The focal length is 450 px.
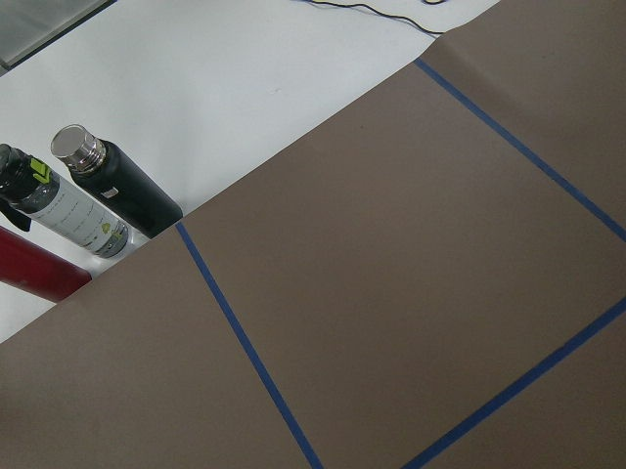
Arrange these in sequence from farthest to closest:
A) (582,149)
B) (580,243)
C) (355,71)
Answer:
(355,71), (582,149), (580,243)

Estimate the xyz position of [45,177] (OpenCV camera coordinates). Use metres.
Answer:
(-0.325, -0.073, 0.551)

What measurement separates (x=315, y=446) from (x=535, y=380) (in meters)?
0.229

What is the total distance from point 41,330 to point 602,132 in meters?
0.740

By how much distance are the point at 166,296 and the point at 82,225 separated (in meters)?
0.177

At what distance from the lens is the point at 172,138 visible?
82.0 centimetres

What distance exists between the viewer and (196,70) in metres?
0.878

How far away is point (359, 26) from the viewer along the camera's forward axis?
835 mm

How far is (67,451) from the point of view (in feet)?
1.706

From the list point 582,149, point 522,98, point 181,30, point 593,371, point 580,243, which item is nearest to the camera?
point 593,371

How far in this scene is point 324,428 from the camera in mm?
472

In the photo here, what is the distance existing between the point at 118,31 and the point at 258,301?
763 mm

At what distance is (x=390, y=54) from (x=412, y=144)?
0.942ft

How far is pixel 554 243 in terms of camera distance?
0.496 metres

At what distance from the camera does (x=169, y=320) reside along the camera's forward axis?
1.837ft

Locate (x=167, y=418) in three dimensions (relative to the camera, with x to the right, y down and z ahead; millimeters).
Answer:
(-164, 204, 511)

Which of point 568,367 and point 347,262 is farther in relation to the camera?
point 347,262

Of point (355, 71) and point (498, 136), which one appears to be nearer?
point (498, 136)

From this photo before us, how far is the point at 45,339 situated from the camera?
58.6 cm

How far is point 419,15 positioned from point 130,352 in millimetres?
728

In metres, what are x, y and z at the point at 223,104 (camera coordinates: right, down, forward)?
(-0.164, -0.242, 0.827)

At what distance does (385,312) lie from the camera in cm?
50.7

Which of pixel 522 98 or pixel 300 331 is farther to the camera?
pixel 522 98
